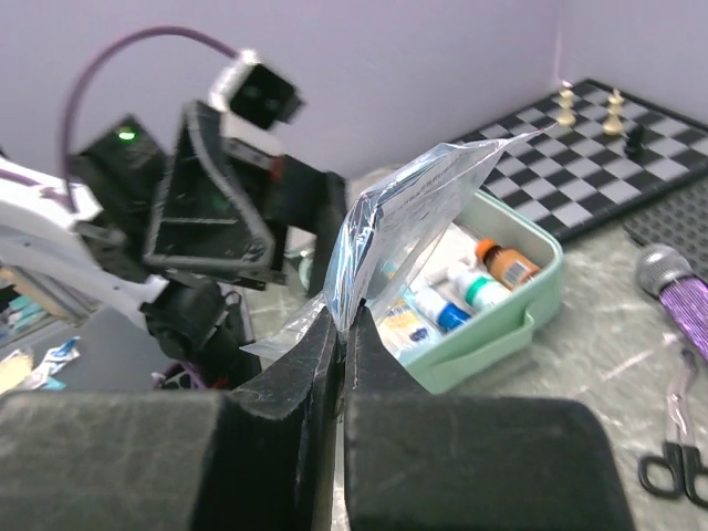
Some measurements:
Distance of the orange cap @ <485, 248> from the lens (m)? roughly 0.540 metres
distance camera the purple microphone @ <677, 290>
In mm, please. roughly 426 millimetres
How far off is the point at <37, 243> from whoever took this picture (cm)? roughly 45.4 centimetres
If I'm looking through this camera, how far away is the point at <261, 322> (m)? roughly 0.630 metres
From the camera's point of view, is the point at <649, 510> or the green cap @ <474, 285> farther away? the green cap @ <474, 285>
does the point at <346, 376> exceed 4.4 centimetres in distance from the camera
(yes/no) yes
